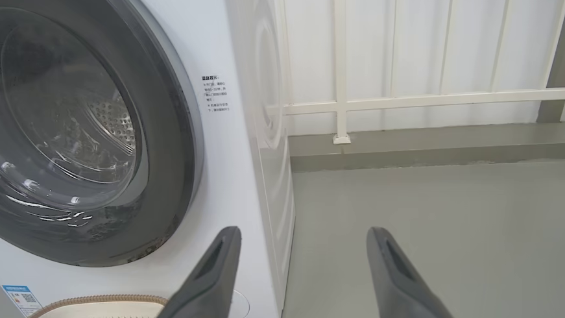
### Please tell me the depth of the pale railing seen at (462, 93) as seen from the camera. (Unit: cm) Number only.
119.7

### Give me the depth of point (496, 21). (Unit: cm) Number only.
111.6

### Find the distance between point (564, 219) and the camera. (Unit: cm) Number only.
81.3

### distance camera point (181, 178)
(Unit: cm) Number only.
43.3

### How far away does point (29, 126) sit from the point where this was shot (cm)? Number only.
52.9

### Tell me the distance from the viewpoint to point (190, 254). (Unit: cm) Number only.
54.4

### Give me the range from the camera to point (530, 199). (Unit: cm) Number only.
91.3

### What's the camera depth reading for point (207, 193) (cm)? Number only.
48.8

